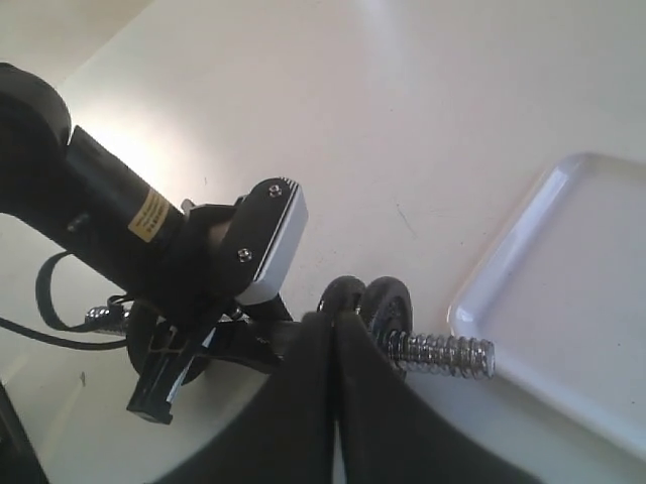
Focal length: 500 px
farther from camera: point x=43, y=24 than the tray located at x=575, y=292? Yes
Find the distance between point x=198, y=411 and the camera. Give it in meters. About 0.410m
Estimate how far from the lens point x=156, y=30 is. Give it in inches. About 37.4in
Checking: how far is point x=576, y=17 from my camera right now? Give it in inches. About 21.2in
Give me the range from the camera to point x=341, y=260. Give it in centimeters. About 45.0cm
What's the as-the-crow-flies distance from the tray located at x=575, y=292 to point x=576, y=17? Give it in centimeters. About 33.7cm
